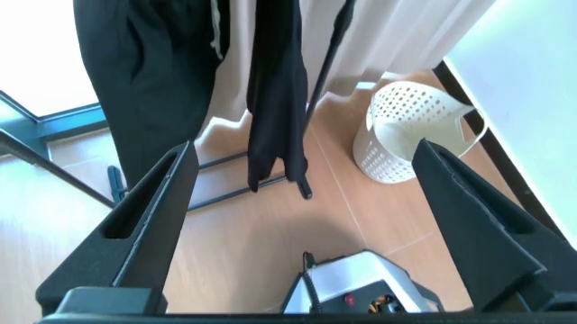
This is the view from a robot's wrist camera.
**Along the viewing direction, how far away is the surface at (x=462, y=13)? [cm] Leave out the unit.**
125.9

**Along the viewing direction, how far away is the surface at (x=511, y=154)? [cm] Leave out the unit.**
140.7

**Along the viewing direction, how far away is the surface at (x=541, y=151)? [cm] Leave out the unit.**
127.8

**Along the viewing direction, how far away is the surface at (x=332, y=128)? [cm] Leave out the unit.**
148.0

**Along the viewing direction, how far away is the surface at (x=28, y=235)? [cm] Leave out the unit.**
111.6

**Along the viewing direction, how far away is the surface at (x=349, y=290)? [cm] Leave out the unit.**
93.5

